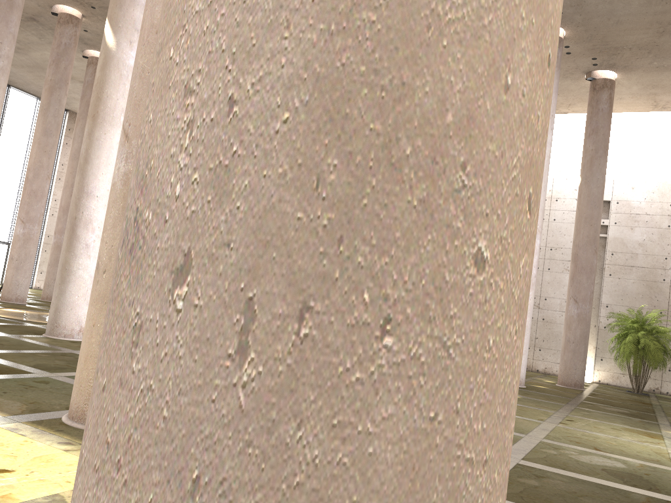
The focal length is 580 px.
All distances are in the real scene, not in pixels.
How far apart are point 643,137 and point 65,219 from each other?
23.6 meters

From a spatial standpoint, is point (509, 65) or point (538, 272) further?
point (538, 272)

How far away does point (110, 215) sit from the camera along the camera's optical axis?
5.58 m

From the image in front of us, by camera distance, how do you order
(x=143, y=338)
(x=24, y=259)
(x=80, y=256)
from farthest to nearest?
(x=24, y=259) > (x=80, y=256) > (x=143, y=338)

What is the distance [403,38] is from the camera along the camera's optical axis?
0.83 metres

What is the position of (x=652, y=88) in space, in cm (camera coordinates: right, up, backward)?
(1094, 565, -2007)

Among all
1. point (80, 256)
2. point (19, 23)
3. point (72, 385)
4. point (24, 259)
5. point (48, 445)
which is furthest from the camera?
point (24, 259)

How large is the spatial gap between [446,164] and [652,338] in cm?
2227

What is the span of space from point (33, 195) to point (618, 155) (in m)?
22.4

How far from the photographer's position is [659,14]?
617 inches

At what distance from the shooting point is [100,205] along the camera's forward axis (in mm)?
12048

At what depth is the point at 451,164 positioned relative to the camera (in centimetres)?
84

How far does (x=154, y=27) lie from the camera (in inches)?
224

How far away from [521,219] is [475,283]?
0.16 m

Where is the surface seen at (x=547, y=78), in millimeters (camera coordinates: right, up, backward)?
(368, 300, -1008)

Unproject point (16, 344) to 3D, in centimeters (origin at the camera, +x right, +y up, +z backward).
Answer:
(-546, -160, -995)

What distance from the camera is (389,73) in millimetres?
821

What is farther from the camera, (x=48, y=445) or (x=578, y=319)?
(x=578, y=319)

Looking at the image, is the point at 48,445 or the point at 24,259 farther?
the point at 24,259

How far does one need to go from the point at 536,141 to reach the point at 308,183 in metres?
0.43

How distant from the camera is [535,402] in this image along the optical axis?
12887 mm

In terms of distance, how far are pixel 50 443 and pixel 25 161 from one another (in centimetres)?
3151

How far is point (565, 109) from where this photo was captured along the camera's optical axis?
75.4 feet
